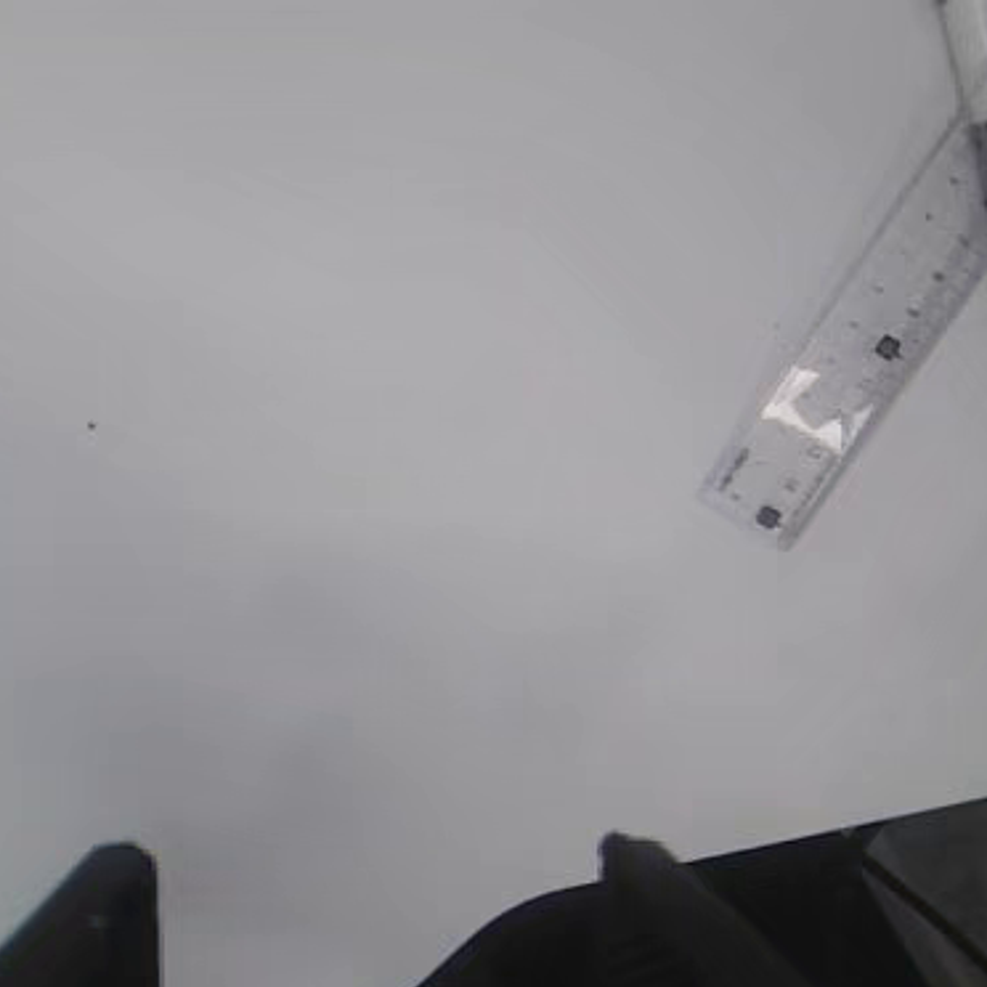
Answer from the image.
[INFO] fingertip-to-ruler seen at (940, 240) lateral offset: 5.6 inches to the right
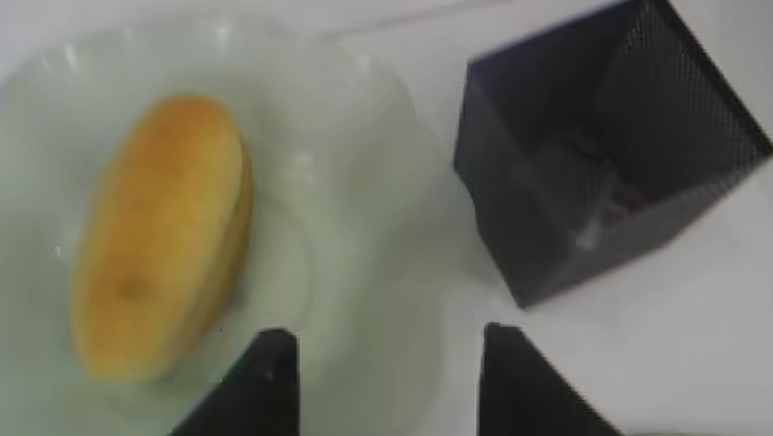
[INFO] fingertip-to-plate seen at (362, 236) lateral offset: 0.3 inches to the left
